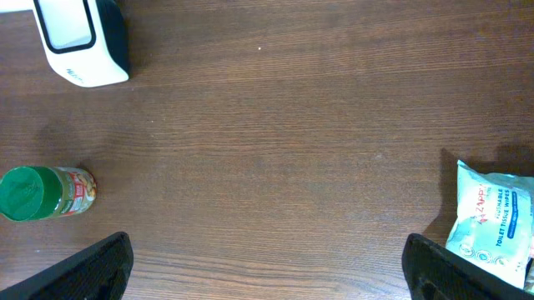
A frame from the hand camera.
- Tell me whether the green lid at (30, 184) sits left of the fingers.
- yes
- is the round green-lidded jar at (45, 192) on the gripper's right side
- no
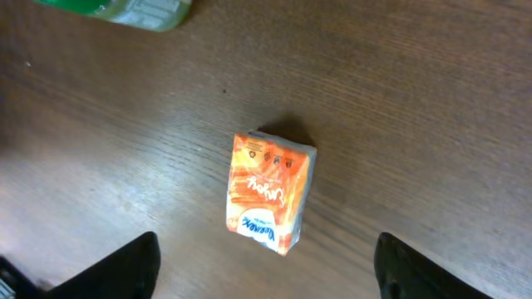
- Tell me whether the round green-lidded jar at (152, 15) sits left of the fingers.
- yes
